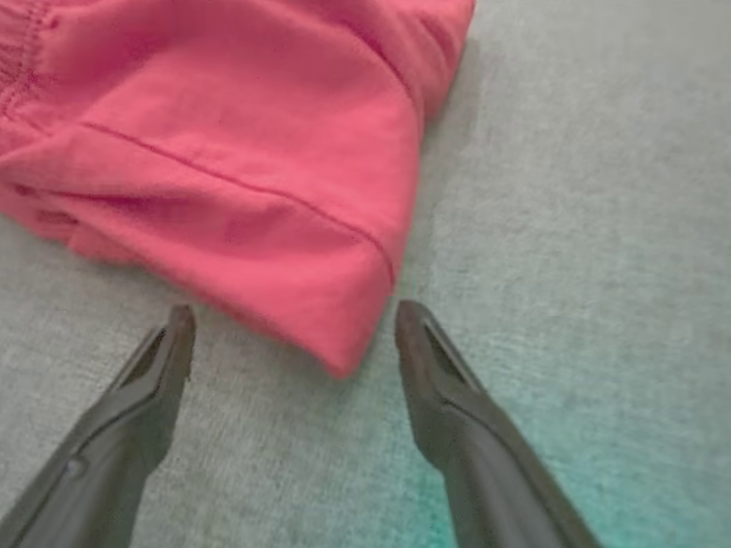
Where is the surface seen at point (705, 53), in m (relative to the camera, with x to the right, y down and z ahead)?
(0.138, -0.091, 0.223)

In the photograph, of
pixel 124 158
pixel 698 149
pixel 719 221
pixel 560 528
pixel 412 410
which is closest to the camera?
pixel 560 528

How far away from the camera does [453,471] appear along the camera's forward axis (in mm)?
79

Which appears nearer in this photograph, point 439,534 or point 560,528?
point 560,528

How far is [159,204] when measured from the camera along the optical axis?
0.115 meters

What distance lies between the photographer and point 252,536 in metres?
0.094

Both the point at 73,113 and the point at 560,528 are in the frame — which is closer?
the point at 560,528

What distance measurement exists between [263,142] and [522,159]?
8.5 cm

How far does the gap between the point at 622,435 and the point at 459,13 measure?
0.145 metres

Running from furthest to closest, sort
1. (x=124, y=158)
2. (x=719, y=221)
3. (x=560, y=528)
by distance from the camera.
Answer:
(x=719, y=221) → (x=124, y=158) → (x=560, y=528)

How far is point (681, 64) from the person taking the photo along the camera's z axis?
0.214 metres

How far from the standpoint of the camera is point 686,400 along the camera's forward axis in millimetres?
115

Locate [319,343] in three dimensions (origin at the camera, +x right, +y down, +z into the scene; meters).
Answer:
(-0.009, 0.014, 0.100)

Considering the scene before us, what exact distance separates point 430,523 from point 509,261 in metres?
0.069

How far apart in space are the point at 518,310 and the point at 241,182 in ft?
0.239

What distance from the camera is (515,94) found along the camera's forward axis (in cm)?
19.0

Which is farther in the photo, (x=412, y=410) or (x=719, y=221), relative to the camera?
(x=719, y=221)

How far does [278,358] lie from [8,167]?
0.086m

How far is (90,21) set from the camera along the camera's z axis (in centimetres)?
11.8

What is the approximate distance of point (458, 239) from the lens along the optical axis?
14.1 cm

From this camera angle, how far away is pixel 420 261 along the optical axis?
136mm

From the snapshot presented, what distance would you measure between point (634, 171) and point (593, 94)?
1.79 inches

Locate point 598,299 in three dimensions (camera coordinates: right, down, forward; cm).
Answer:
(5.6, 0.6, 13.0)
